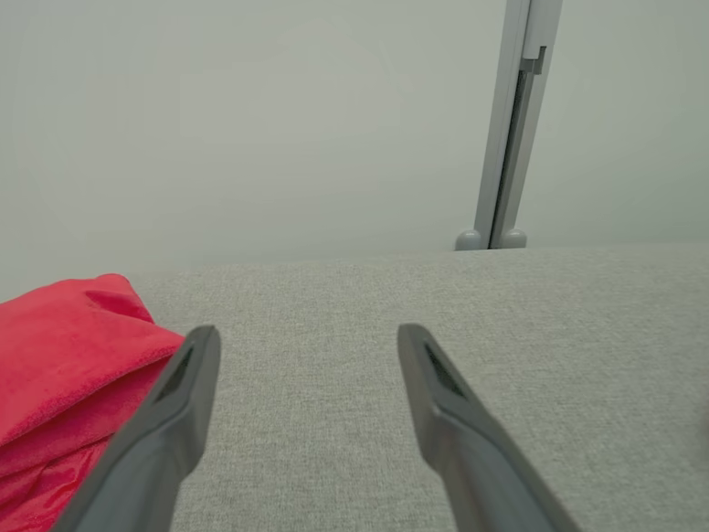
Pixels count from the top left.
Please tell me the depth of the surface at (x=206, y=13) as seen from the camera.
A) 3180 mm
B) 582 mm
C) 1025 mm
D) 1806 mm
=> B
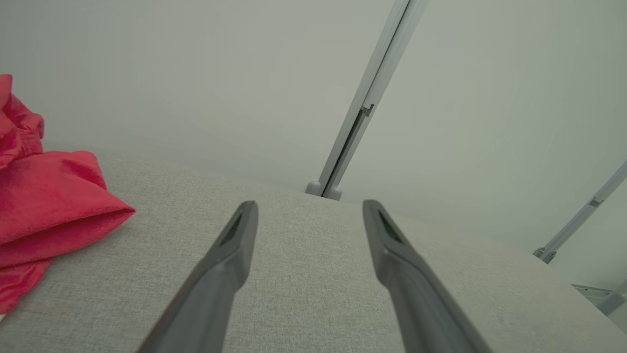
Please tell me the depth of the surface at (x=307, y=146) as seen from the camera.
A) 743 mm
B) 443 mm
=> A
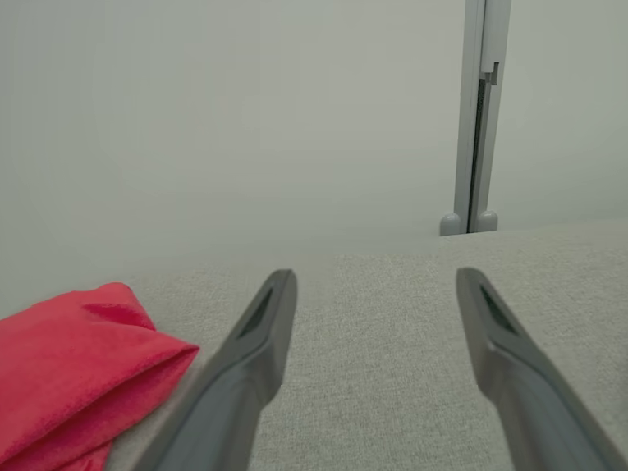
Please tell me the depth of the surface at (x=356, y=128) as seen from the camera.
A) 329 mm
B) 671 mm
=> B
